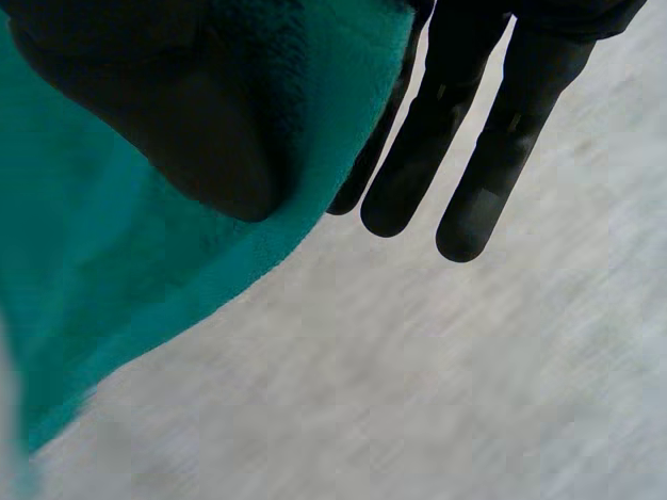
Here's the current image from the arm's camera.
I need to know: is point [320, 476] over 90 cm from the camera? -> no
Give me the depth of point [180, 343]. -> 47.6 cm
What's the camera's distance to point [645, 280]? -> 58.1 cm
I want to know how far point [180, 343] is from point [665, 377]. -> 63.2 cm
